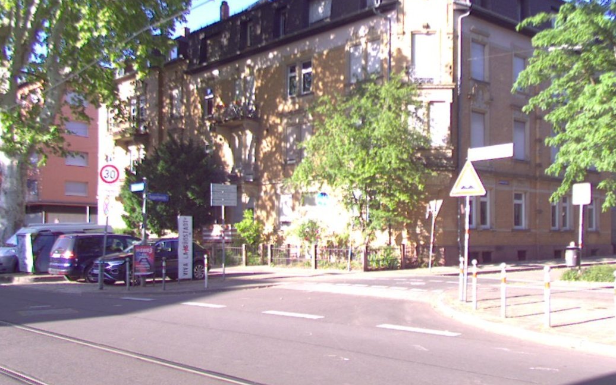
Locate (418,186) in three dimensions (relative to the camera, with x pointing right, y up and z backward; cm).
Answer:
(476, 24, -2532)

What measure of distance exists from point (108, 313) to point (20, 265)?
44.0 feet

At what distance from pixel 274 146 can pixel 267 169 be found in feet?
4.48

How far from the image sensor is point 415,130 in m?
26.4

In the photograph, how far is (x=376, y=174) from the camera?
76.7 feet

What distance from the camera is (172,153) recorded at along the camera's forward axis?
3683 cm

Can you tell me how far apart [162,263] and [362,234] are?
11443 mm

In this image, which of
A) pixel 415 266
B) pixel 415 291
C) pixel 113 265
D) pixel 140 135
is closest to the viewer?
pixel 415 291

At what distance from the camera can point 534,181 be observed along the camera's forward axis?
3043 cm

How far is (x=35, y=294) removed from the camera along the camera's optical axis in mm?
18594

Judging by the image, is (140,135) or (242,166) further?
(140,135)

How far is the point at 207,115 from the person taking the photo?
129ft

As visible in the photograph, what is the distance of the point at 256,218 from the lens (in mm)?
34280

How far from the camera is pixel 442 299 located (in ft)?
45.4

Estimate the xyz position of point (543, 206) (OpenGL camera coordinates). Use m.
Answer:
(12.52, -0.74, -30.71)

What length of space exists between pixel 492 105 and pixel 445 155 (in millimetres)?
5000

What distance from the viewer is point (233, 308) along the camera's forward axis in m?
13.1

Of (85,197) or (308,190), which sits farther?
(85,197)

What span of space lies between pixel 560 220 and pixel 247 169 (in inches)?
712

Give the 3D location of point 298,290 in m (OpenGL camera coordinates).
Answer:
(-0.27, -2.75, -17.03)

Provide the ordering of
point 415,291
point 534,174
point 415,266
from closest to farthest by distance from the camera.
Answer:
point 415,291
point 415,266
point 534,174

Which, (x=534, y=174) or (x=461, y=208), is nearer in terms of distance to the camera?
(x=461, y=208)

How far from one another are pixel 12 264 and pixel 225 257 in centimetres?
947
